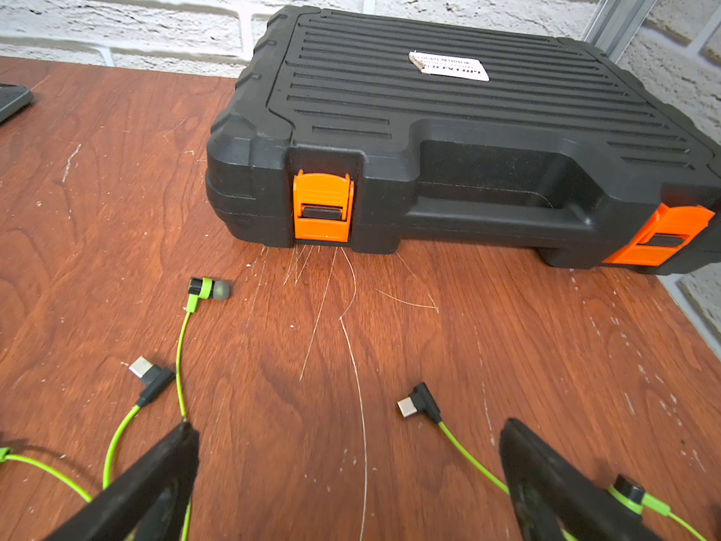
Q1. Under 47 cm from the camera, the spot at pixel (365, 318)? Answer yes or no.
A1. yes

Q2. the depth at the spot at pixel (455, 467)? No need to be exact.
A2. about 15 cm

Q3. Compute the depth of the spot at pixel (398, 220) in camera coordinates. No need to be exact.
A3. about 18 cm

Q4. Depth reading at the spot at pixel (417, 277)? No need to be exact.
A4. about 21 cm

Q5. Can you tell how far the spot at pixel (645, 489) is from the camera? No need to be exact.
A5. about 16 cm

